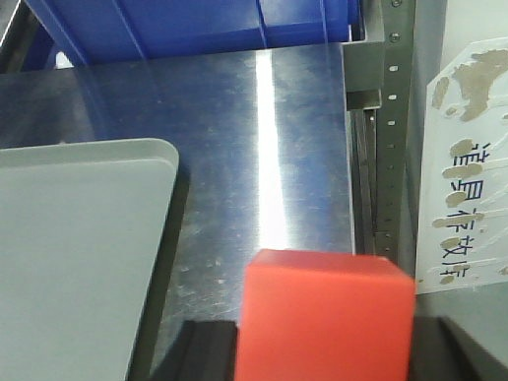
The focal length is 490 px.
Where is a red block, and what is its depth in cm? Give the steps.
Location: (325, 337)
Endpoints: (239, 338), (408, 354)
Span in pixels = sqrt((408 - 239)^2 + (354 - 338)^2) = 170 px
Actual span: about 3.2 cm
Distance = focal length * actual span / span in pixels = 490 * 3.2 / 170 = 9.2 cm
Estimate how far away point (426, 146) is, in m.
0.838
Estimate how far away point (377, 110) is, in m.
0.730
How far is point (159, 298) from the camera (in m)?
0.331
